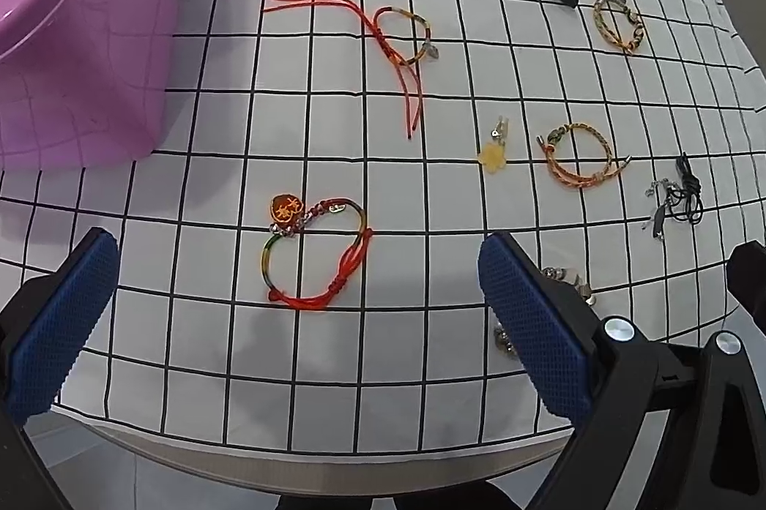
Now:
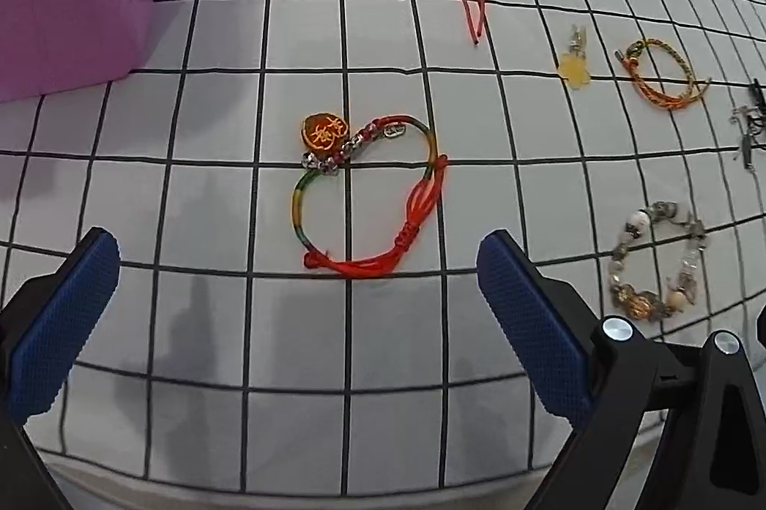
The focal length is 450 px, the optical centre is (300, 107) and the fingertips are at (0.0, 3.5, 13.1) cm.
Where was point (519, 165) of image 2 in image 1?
[430, 235]
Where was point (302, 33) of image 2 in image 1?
[276, 126]
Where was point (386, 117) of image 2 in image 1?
[330, 199]
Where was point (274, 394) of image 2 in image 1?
[247, 381]
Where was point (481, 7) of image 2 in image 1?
[420, 103]
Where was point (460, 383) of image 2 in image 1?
[371, 384]
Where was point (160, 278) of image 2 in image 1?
[174, 303]
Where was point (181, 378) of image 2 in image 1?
[187, 369]
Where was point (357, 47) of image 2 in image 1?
[316, 140]
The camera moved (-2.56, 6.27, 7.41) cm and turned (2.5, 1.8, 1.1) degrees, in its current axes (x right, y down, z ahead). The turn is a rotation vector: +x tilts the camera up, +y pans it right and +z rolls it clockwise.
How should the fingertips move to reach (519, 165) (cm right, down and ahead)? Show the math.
Match in image 1: (430, 235)
Lens distortion: too large to triangulate
Depth ≈ 18.5 cm
Right of the camera ≈ 9.9 cm
Down from the camera ≈ 2.6 cm
From the fingertips = (right, down, depth) - fingertips = (9.9, 2.6, 18.5) - (0.0, 3.5, 13.1) = (9.9, -0.9, 5.4) cm
Between the fingers? no
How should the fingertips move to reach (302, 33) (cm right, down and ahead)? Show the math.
Match in image 1: (276, 126)
Lens distortion: small
With the camera's turn undone = (276, 126) rotated by (-2.5, -1.8, -1.1) degrees = (262, 146)
Disparity in y = 146 - 33 = 113 px
Pixels from centre = 146 - 107 = 39 px
Depth = (focal length × move down - pixels from centre × move ahead) / disparity = (450 × 6.27 - 39 × 7.41) / 113 = (2821.5 - 288.99) / 113 = 2532.51 / 113 = 22.4 cm
Right of the camera = (x - centre x) × depth / focal length = (302 - 300) × 22.4 / 450 = 0.1 cm
Down from the camera = (y - centre y) × depth / focal length = (33 - 107) × 22.4 / 450 = -3.7 cm
From the fingertips = (right, down, depth) - fingertips = (0.1, -3.7, 22.4) - (0.0, 3.5, 13.1) = (0.1, -7.2, 9.3) cm
Between the fingers? no
